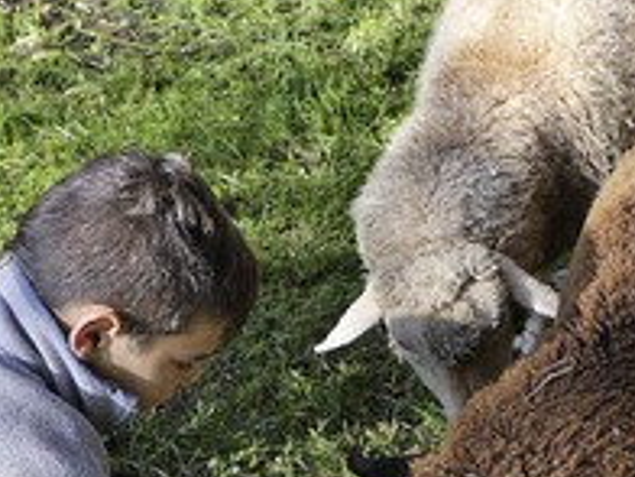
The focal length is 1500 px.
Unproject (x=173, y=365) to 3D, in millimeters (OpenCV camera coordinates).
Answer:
(-266, 233, 2746)

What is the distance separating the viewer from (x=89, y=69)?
21.4 feet

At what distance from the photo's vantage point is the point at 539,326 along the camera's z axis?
4.58 metres

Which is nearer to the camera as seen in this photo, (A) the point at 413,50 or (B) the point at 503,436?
(B) the point at 503,436

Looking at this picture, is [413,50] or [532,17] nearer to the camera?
[532,17]

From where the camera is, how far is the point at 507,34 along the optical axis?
5.21m

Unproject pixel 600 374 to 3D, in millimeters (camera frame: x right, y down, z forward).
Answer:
(684, 332, 3685)

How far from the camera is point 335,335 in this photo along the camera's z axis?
4472 mm

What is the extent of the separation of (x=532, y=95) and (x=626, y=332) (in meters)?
1.42

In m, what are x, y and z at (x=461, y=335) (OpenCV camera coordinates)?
(0.41, 0.28, 4.35)

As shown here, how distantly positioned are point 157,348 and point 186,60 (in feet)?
13.1

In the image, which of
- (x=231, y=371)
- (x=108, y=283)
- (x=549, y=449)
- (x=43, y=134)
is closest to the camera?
(x=108, y=283)

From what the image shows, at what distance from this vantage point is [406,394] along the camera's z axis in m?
4.66

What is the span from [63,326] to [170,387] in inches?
11.1

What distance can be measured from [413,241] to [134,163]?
6.68 feet

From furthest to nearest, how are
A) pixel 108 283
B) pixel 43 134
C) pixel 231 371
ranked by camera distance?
pixel 43 134 > pixel 231 371 > pixel 108 283

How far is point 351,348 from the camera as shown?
486 cm

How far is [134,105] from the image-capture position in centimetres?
619

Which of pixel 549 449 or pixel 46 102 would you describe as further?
pixel 46 102

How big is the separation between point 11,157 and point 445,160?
1923mm

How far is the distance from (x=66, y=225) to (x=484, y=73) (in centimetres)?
273

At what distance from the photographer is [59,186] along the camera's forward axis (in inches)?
106

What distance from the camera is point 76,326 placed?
258 cm
